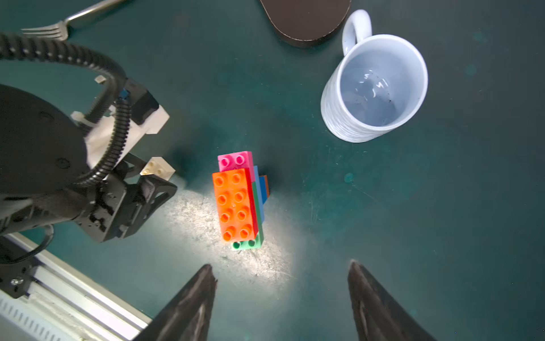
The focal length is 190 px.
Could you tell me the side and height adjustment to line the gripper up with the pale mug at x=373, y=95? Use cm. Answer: Right by 13.9 centimetres, up by 5.2 centimetres.
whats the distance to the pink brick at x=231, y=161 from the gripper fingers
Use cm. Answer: 12.9 centimetres.
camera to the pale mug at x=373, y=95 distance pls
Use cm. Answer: 27.6 centimetres.
